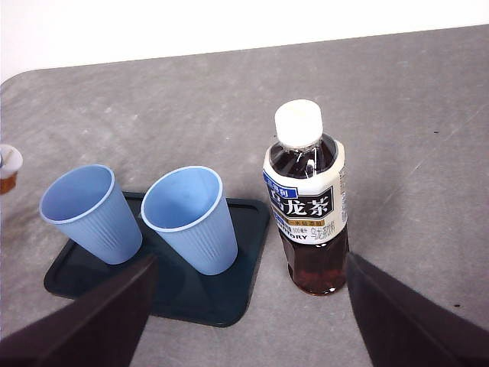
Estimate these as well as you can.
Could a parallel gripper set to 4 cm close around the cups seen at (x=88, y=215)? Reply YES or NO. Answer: NO
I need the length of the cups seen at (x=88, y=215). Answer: 12.1 cm
